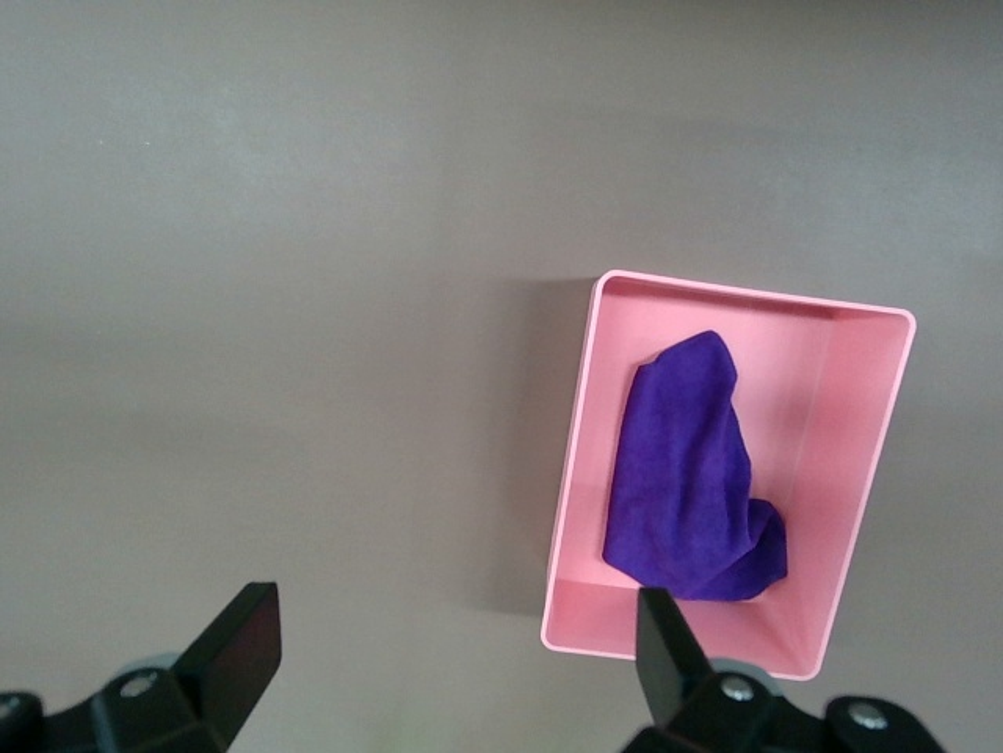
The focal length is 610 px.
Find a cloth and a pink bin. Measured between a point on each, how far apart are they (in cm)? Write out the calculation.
Cloth: at (687, 532), depth ~ 56.5 cm
Pink bin: at (820, 364), depth ~ 55.2 cm
Gap across the image ~ 19.6 cm
Depth gap = 56.5 - 55.2 = 1.3 cm
Distance = sqrt(gap across the image**2 + depth gap**2) = sqrt(19.6**2 + 1.3**2) = 19.6 cm
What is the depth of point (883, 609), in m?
0.603
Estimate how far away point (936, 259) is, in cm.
53.2
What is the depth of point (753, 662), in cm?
52.6
